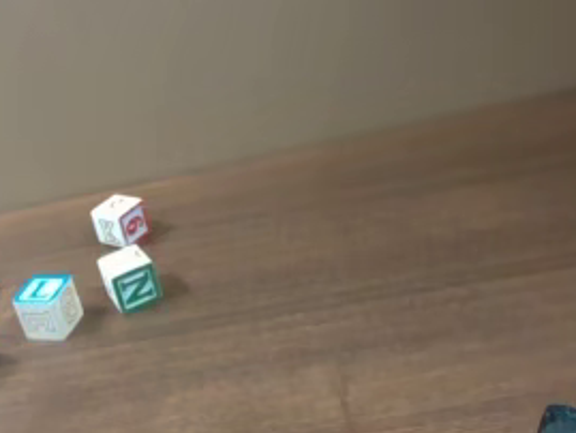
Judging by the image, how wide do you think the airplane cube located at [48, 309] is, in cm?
It's about 3.9 centimetres across.
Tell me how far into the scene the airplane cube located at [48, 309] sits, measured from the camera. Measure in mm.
435 millimetres from the camera.
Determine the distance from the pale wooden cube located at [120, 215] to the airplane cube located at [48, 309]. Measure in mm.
About 111 millimetres, straight-line.
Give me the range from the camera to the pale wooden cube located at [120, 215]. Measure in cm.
Maybe 52.4 centimetres.
